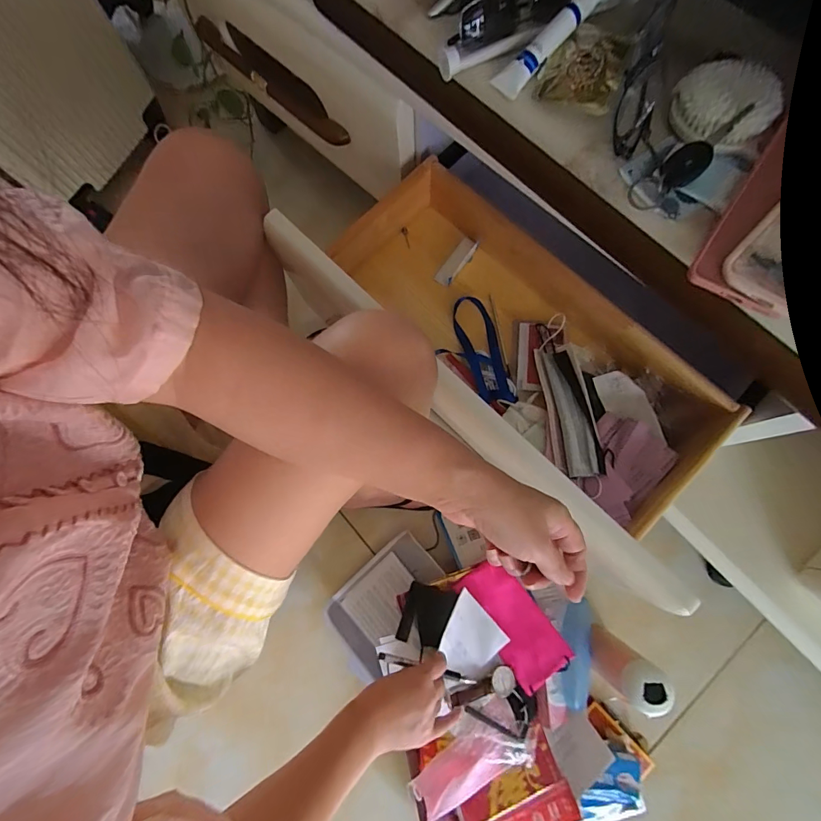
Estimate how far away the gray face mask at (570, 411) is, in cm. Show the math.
Opposite edges: (542, 324), (581, 486)
Actual span across the line of sight ≈ 22.4 cm
Span in the image = √((581 − 542)² + (486 − 324)²) = 167 px
Focal length ≈ 390 px
Distance = focal length × actual span / span in the image = 390 × 22.4 / 167 = 52.3 cm
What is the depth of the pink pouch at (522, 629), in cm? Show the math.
Opposite edges: (471, 569), (551, 676)
Actual span across the line of sight ≈ 20.4 cm
Span in the image = √((551 − 471)² + (676 − 569)²) = 134 px
Distance = focal length × actual span / span in the image = 390 × 20.4 / 134 = 59.4 cm
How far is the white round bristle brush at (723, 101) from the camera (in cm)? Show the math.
Opposite edges: (669, 105), (783, 105)
Actual span across the line of sight ≈ 9.5 cm
Span in the image = 783 − 669 = 114 px
Distance = focal length × actual span / span in the image = 390 × 9.5 / 114 = 32.5 cm
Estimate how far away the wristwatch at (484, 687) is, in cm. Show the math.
Opposite edges: (452, 706), (512, 671)
Actual span across the line of sight ≈ 9.8 cm
Span in the image = √((512 − 452)² + (706 − 671)²) = 69 px
Distance = focal length × actual span / span in the image = 390 × 9.8 / 69 = 55.4 cm
